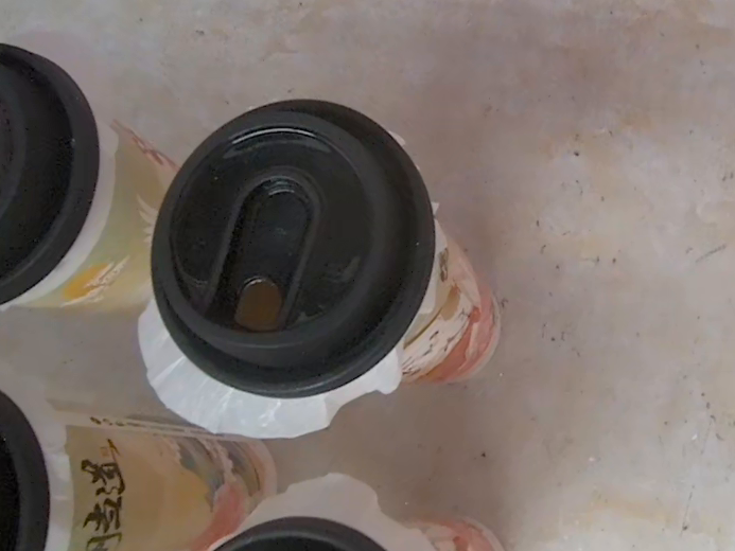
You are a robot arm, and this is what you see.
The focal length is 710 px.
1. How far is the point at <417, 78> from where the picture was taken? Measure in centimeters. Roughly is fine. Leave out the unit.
44
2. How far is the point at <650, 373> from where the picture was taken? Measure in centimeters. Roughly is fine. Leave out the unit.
35
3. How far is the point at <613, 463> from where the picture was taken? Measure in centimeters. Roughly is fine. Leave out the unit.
35
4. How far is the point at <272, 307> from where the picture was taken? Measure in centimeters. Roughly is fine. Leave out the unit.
23
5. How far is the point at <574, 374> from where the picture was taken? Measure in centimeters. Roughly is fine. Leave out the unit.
37
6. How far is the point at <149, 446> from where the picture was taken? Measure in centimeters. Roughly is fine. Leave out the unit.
33
